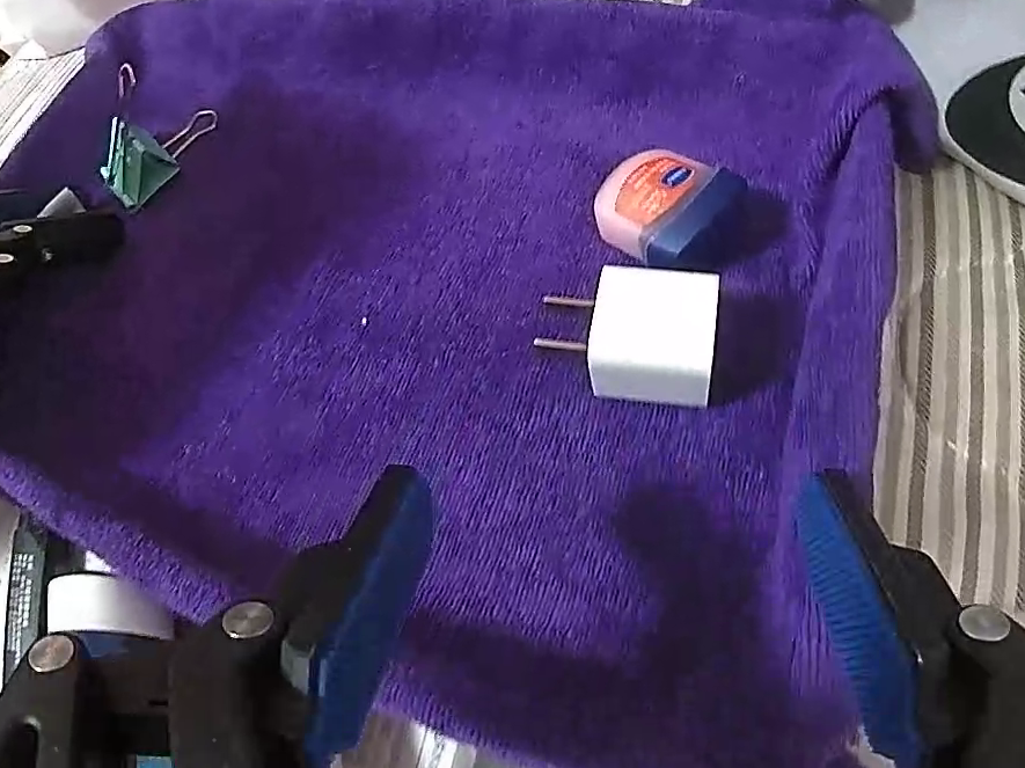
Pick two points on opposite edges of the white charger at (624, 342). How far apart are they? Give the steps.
Real span ≈ 3.1 cm
Edge pixels: (619, 399), (632, 267)
Span in pixels = √((632 − 619)² + (399 − 267)²) = 133 px
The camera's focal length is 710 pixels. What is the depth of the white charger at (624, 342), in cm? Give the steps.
Distance from the camera = focal length × real span ÷ span in pixels = 710 × 3.1 ÷ 133 = 16.5 cm
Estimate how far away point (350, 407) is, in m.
0.181
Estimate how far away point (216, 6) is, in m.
0.254
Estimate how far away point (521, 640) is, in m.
0.146
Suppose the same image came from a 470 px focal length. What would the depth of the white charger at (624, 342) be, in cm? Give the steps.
Distance from the camera = focal length × real span ÷ span in pixels = 470 × 3.1 ÷ 133 = 11.0 cm
